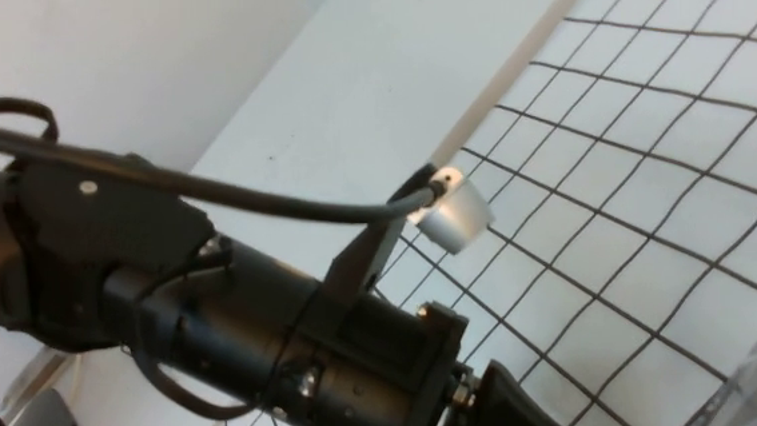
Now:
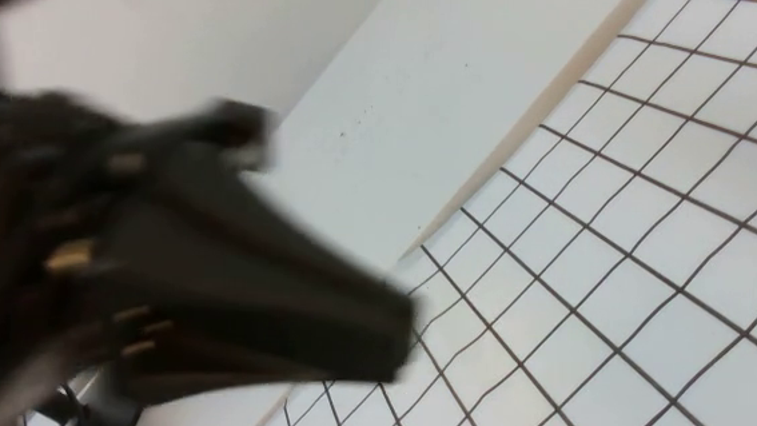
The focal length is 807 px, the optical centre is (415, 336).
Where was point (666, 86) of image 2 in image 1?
[576, 109]
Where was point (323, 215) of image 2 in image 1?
[255, 237]
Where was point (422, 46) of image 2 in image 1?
[345, 70]
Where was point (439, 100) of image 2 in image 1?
[365, 124]
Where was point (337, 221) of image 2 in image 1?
[269, 242]
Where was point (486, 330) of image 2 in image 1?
hidden
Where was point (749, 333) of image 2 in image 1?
[658, 334]
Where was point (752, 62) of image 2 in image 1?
[652, 85]
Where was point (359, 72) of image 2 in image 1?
[284, 96]
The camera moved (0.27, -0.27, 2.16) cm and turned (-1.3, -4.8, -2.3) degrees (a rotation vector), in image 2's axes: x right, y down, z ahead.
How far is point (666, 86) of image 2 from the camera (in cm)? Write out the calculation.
In image 1: (576, 109)
Lens distortion: small
With the camera's turn undone = (576, 109) rotated by (1.3, 4.8, 2.3) degrees = (659, 92)
Shift in x = 659 − 666 = -7 px, too small to triangulate
Estimated depth ≈ 49.8 cm
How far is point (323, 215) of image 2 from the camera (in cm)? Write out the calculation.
In image 1: (255, 237)
Lens distortion: small
With the camera's turn undone = (255, 237) rotated by (1.3, 4.8, 2.3) degrees = (328, 215)
Shift in x = 328 − 323 = 5 px, too small to triangulate
Estimated depth ≈ 79.2 cm
